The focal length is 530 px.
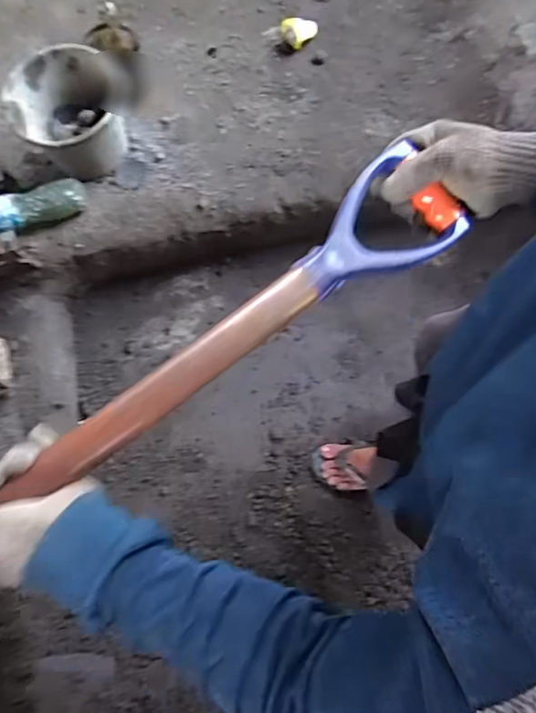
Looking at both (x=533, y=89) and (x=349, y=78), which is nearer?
(x=533, y=89)

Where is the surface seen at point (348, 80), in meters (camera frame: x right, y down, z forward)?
(0.199, -0.685, 1.314)

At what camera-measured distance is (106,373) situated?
1.368 metres

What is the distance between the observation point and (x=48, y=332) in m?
1.350

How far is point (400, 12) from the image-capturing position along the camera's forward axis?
1.337 meters

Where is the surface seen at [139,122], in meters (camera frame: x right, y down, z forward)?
(-0.318, -0.577, 1.308)

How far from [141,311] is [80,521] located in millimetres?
1040

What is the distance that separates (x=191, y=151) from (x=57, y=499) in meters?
1.084

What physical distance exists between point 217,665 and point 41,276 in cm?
110.0

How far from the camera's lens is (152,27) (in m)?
1.376

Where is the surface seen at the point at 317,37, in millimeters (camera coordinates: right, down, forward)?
(126, -817, 1357)

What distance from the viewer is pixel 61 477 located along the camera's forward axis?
0.420 m

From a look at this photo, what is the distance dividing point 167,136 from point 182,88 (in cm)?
13.5

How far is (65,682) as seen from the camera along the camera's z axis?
1068 mm

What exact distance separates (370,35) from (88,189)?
2.654 ft

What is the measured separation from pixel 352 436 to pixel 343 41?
3.294ft

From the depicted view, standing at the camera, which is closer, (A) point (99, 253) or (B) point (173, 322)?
(A) point (99, 253)

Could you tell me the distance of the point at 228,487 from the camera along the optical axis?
1.306 meters

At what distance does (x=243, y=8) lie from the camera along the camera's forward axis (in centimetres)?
138.5

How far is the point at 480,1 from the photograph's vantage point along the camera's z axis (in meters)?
1.264
